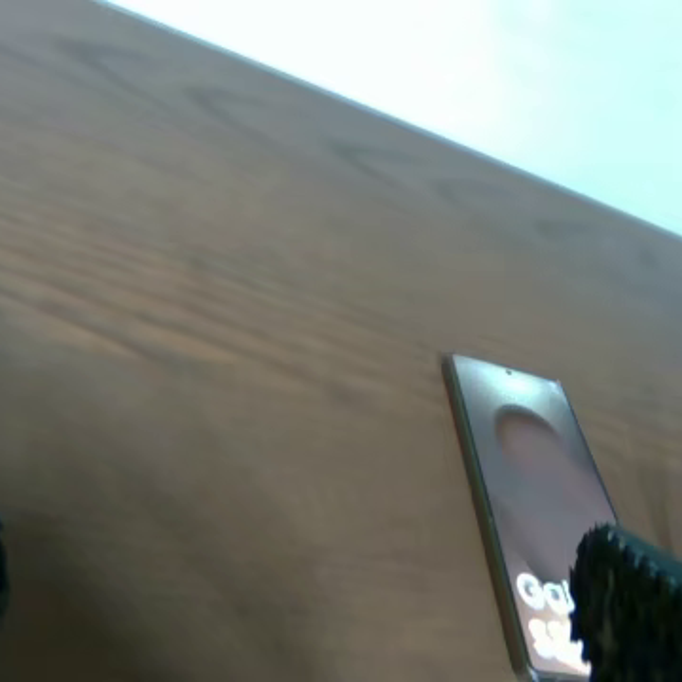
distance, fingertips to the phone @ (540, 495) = 230 millimeters
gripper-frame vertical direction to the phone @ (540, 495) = down
